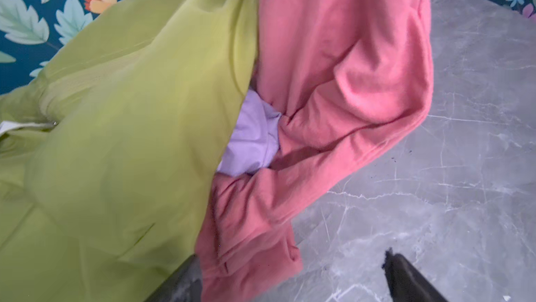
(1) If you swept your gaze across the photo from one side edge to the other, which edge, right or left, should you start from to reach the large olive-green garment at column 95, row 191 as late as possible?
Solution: Right
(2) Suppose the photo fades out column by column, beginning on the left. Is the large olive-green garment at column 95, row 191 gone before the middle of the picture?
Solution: Yes
